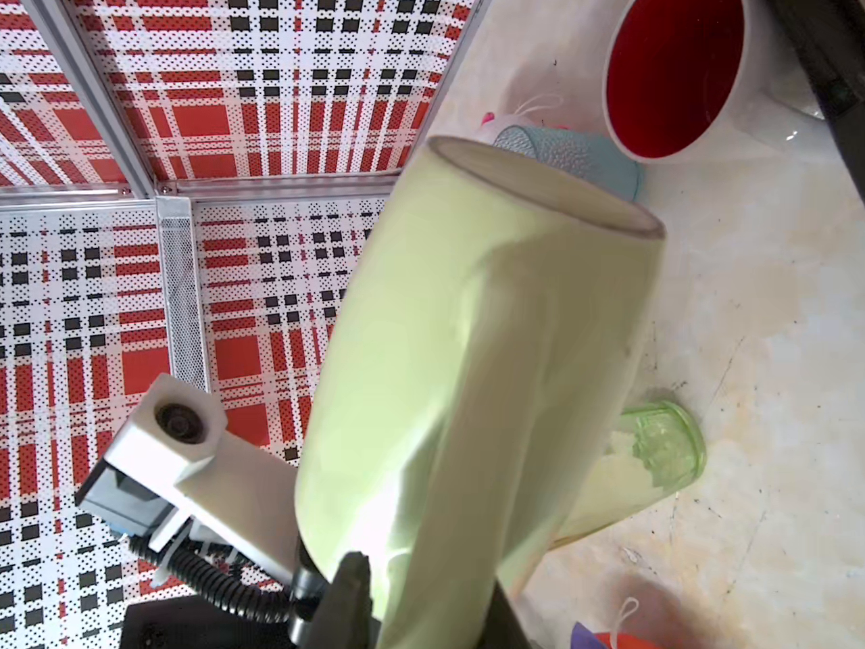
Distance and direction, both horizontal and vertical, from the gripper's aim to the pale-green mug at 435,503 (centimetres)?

right by 0.3 centimeters, then up by 3.3 centimeters

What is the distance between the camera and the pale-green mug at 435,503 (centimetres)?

7.2 centimeters

